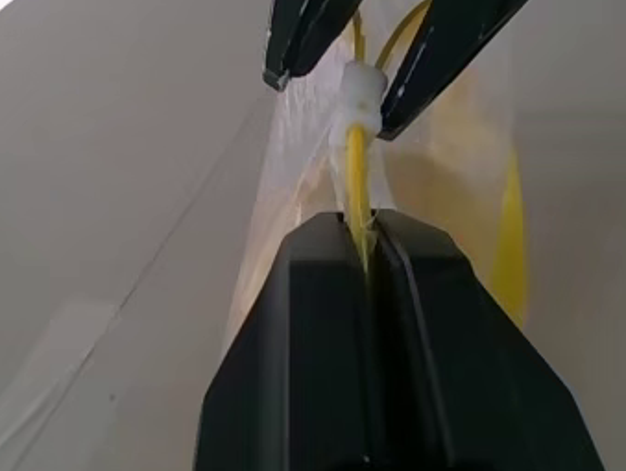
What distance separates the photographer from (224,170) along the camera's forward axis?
0.371 metres

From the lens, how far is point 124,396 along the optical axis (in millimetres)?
280

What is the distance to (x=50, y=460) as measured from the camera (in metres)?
0.269

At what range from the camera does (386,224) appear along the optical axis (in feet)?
0.290

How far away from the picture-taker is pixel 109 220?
0.372 m

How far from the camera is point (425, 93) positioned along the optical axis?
0.368 feet

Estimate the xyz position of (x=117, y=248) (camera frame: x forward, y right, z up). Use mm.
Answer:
(352, -95, -6)

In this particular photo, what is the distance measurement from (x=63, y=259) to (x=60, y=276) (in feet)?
0.037

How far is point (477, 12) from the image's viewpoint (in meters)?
0.112

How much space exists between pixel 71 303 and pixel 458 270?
286 millimetres

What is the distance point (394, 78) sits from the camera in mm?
115

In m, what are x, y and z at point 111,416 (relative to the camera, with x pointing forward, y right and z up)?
(0.275, -0.075, -0.067)

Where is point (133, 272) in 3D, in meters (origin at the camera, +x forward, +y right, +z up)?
(0.334, -0.082, -0.017)

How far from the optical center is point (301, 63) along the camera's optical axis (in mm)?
115

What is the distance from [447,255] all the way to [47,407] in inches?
9.87
